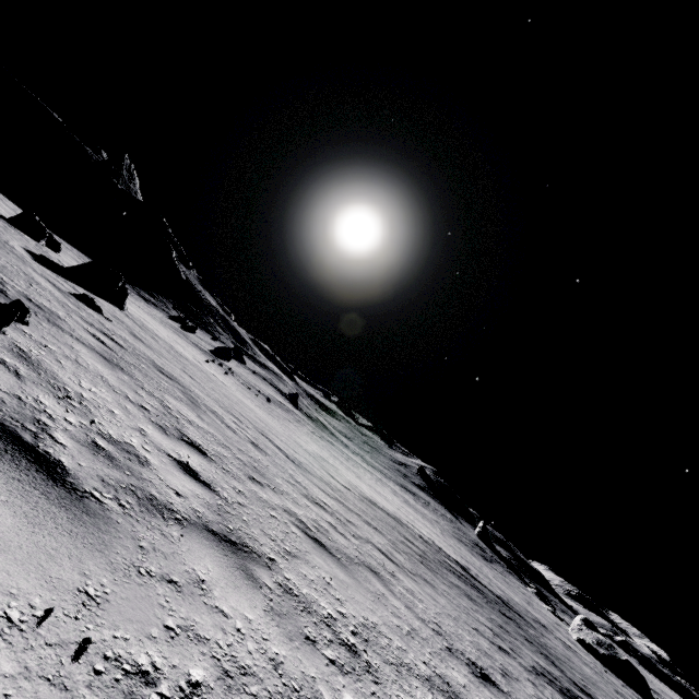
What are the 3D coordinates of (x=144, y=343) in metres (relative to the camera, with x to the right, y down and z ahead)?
(-6.16, -0.18, 10.51)

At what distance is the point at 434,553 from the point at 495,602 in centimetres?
355

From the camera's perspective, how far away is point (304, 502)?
704 centimetres

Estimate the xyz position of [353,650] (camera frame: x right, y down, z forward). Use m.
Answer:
(0.03, 2.64, 3.07)

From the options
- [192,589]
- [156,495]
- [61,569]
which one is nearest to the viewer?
[61,569]

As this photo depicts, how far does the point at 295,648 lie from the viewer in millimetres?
2455

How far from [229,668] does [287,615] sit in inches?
40.1

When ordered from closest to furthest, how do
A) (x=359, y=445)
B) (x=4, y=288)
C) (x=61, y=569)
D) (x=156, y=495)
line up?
(x=61, y=569) < (x=156, y=495) < (x=4, y=288) < (x=359, y=445)

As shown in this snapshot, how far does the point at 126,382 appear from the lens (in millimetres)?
5258

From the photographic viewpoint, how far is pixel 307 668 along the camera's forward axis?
2348mm

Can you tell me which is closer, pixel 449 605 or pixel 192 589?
pixel 192 589

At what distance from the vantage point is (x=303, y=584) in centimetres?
351

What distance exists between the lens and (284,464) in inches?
369

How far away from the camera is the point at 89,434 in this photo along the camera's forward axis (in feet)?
9.80

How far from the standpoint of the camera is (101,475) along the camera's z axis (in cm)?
256

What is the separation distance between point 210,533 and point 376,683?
183 centimetres

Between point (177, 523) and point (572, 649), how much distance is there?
30.7 metres

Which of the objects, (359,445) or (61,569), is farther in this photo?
(359,445)

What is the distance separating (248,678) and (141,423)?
3.15 meters

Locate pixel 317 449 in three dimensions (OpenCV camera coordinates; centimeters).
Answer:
(-191, 592, 2070)

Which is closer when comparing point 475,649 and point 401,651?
point 401,651

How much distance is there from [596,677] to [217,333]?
52.9 meters

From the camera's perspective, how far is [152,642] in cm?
164
